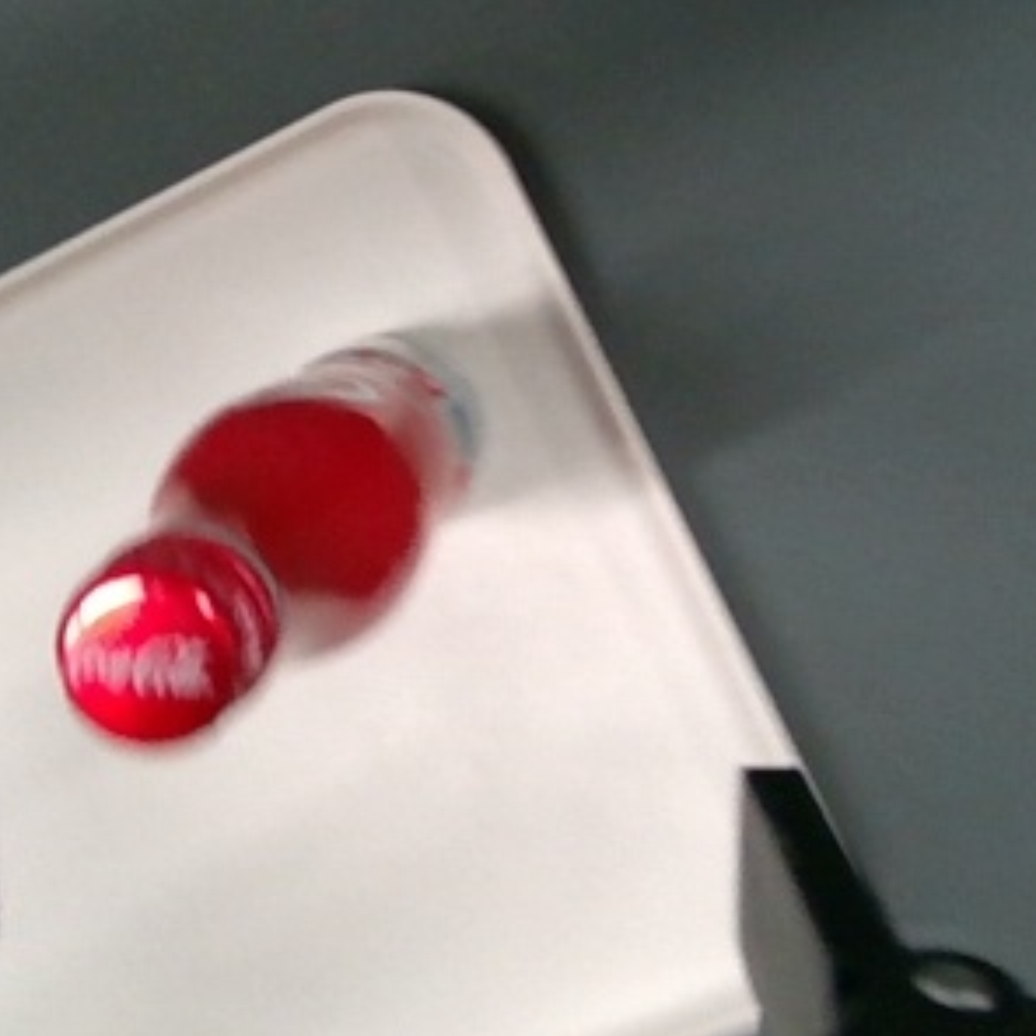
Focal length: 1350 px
Question: Does the cap at (173, 631) stretch wider than 2 centimeters?
a. No
b. Yes
Answer: b. Yes

Question: Tell me the distance from the viewpoint to the tray at (365, 929).
a. 37 centimeters
b. 80 centimeters
Answer: a. 37 centimeters

Question: the depth at the cap at (173, 631)?
a. 12 centimeters
b. 30 centimeters
c. 48 centimeters
d. 19 centimeters
Answer: d. 19 centimeters

